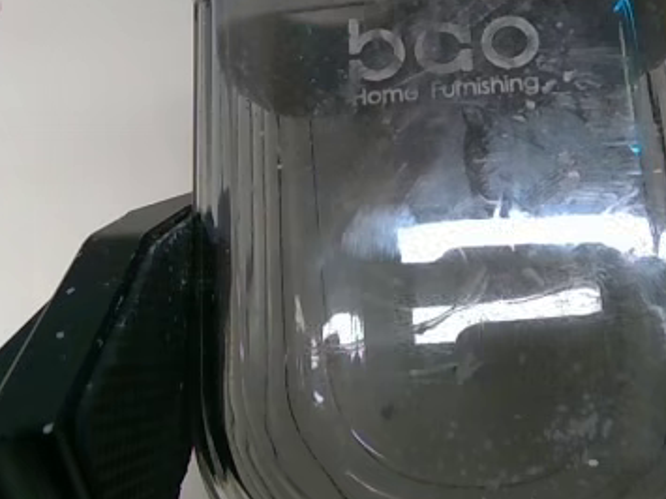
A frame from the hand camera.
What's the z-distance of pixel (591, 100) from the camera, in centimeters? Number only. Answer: 7.7
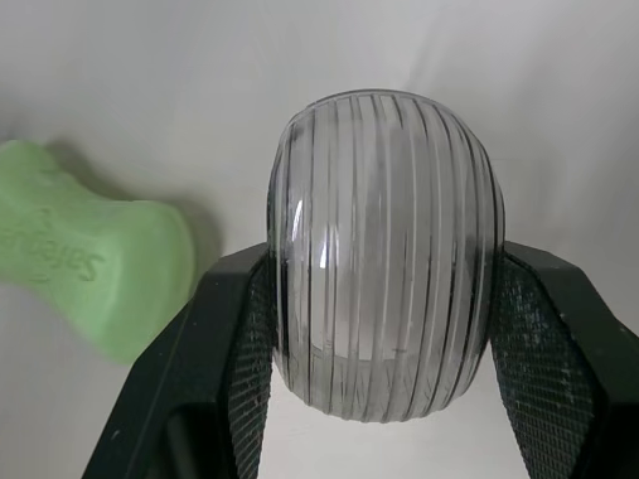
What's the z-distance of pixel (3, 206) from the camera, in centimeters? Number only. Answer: 15.2
